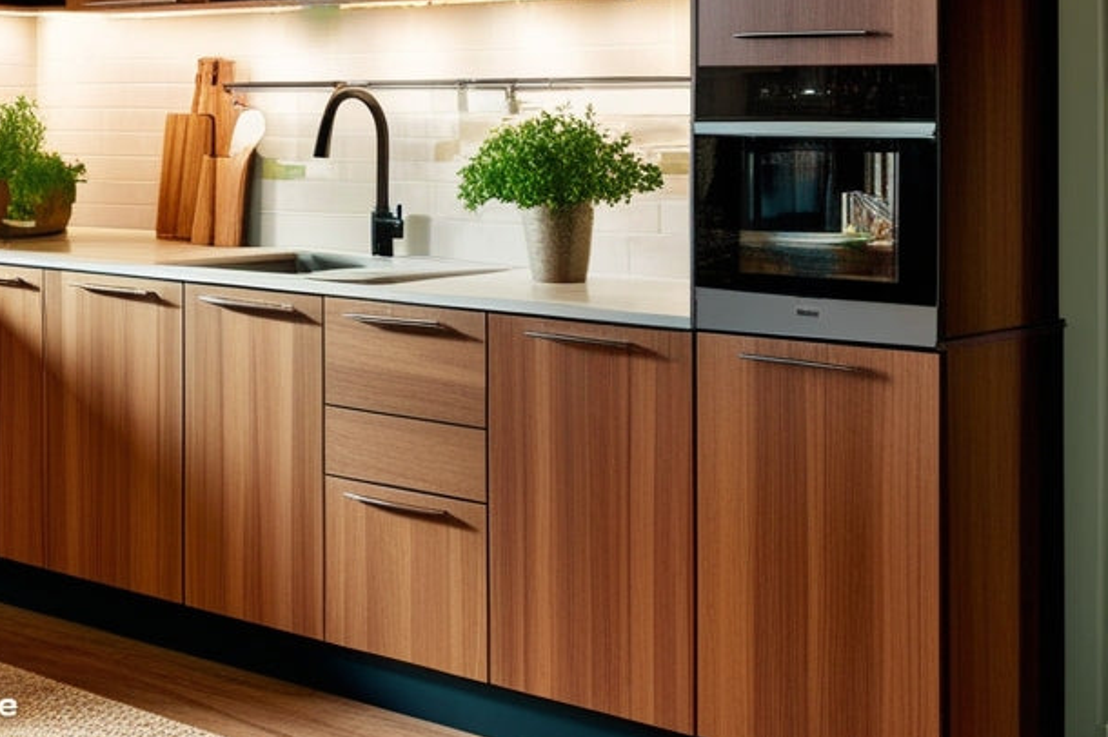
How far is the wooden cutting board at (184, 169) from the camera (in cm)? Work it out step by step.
Opposite edges: (191, 112), (178, 242)
Physical span ≈ 36.5 cm
Span in pixels = √((191 − 178)² + (242 − 112)²) = 131 px
Focal length ≈ 1920 px
Distance from the camera = focal length × physical span / span in pixels = 1920 × 36.5 / 131 = 535.0 cm
